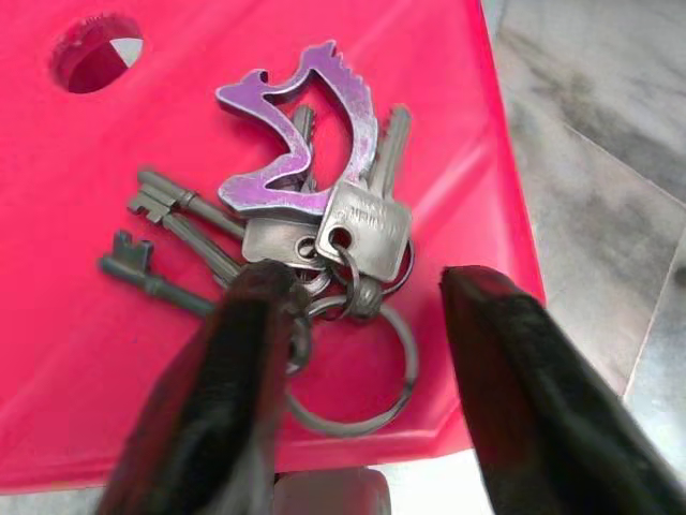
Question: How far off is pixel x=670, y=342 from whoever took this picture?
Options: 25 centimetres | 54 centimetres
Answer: 54 centimetres

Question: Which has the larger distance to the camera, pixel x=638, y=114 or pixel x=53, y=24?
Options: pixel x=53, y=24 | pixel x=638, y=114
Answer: pixel x=638, y=114

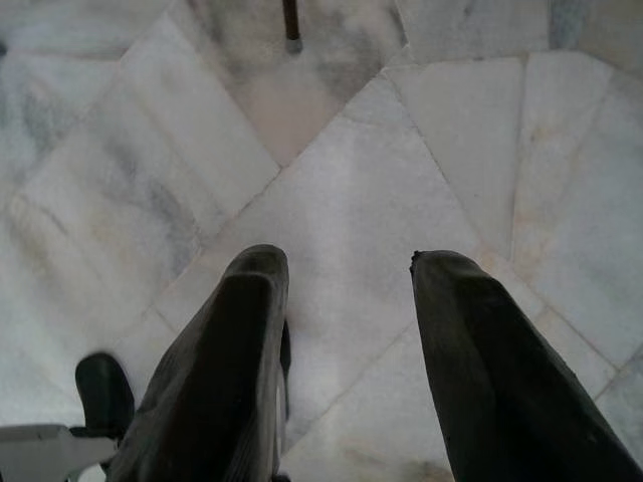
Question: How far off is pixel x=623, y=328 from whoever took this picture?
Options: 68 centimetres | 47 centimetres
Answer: 68 centimetres

